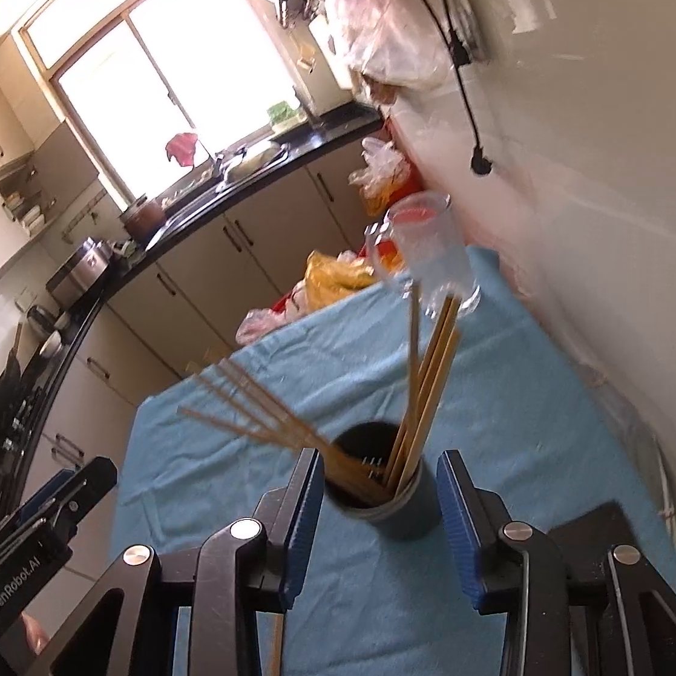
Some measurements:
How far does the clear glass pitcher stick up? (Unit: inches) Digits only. 5.7
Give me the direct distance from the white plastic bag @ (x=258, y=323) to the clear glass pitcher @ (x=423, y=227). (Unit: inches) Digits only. 27.4
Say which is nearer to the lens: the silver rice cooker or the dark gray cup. dark gray cup
